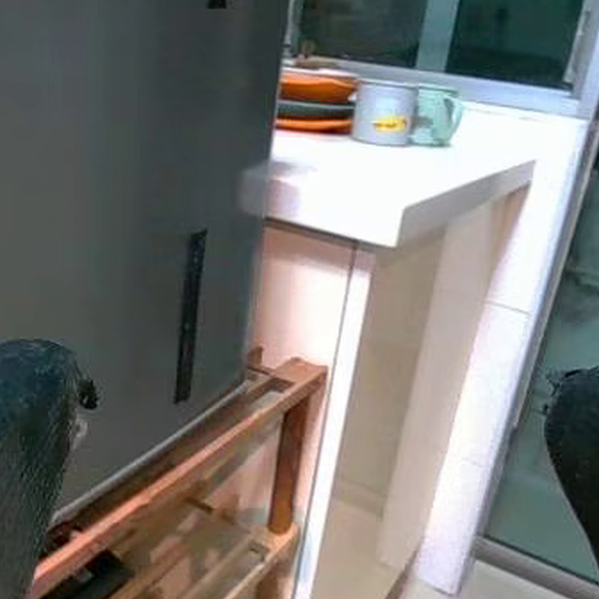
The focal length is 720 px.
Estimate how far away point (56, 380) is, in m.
0.09
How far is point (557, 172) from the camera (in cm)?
99.9
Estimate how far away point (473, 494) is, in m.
1.19
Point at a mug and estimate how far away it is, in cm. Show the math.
Location: (437, 104)
Edge pixels: (416, 114), (461, 120)
Apparent size = √((461 − 416)² + (120 − 114)²) = 45 px
Actual size ≈ 6.2 cm
Distance from the camera = focal length × actual size ÷ apparent size = 720 × 6.2 ÷ 45 = 99.2 cm
